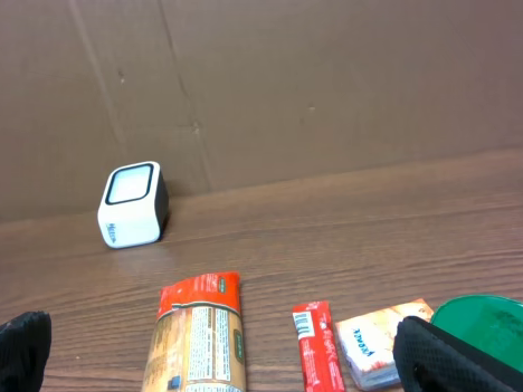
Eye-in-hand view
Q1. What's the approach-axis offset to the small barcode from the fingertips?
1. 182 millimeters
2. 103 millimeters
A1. 1

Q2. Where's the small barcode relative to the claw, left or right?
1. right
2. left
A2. 1

